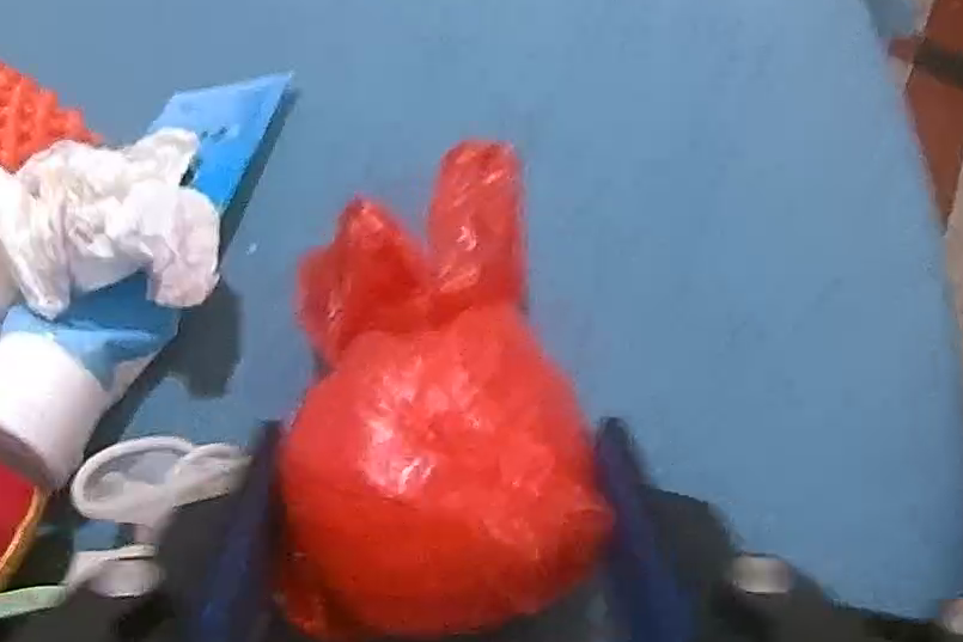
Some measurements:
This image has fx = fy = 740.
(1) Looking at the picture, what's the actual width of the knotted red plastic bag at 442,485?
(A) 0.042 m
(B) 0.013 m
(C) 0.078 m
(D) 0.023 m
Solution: (A)
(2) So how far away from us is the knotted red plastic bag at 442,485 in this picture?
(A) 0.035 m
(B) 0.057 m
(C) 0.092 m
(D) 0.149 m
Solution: (C)
